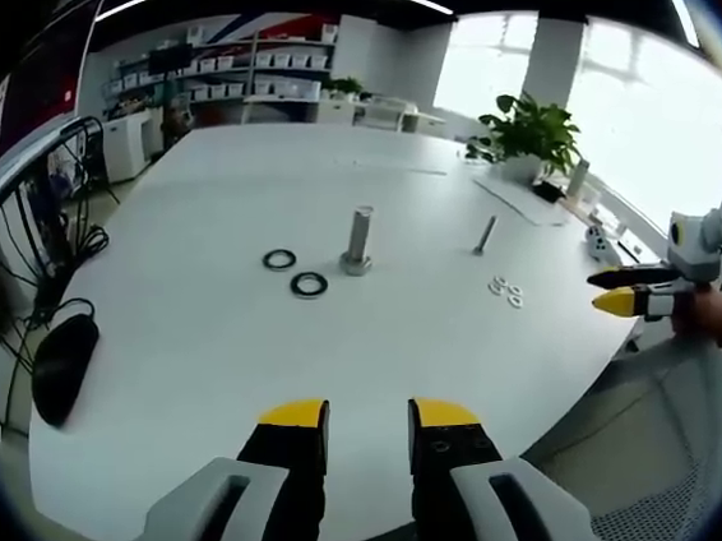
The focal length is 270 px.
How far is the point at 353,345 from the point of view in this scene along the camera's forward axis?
0.700ft

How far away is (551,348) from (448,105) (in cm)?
425.8

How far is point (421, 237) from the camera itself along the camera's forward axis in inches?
14.42

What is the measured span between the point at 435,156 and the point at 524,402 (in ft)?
2.704

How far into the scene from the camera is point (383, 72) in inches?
161.86

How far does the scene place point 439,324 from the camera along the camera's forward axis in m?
0.245

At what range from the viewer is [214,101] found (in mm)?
3640

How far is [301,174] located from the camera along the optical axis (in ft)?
1.613

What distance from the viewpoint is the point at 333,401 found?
0.565 feet

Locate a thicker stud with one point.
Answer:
(359, 239)

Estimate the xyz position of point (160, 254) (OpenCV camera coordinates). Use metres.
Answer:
(-0.238, -0.021, 0.256)

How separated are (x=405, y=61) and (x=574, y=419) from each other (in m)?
5.464

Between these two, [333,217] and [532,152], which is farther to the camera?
[532,152]

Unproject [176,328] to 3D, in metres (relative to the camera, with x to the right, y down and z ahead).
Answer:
(-0.159, 0.048, 0.190)

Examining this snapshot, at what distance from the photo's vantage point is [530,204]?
646mm

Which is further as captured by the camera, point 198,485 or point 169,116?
point 169,116

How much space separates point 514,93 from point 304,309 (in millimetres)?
3745

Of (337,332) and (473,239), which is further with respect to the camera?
(473,239)
